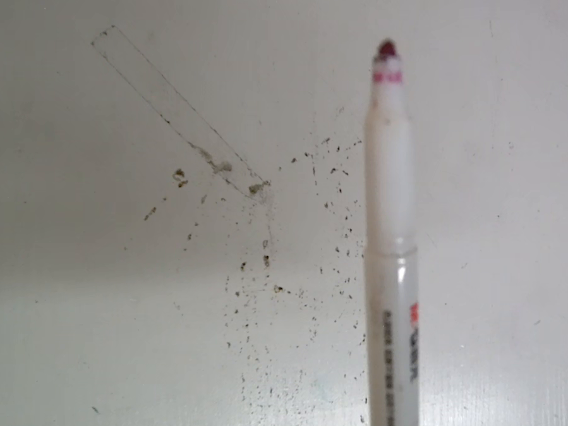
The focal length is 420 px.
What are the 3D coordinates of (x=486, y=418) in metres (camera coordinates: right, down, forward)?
(0.112, 0.108, 0.209)

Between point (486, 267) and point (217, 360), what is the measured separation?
0.145 m

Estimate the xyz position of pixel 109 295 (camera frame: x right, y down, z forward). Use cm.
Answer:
(-7.0, 3.4, 20.4)

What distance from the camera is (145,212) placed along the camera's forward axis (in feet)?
0.676

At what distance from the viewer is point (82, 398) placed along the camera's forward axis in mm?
202

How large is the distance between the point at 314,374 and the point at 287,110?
0.120 metres

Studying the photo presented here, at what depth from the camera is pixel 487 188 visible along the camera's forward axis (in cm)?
21.4

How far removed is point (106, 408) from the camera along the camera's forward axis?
0.662 feet

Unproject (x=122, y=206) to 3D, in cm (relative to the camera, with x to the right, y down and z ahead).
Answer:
(-6.5, -0.1, 20.6)

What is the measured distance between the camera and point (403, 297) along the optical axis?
79 mm

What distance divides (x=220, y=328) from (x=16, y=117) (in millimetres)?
111

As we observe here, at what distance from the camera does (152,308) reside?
0.671 feet

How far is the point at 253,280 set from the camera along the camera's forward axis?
207 mm

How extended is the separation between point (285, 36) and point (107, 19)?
2.83 inches

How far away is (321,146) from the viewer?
0.211 meters

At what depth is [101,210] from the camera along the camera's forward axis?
205 millimetres

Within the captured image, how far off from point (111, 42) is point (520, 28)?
20.0cm

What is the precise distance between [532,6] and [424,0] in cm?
6.6
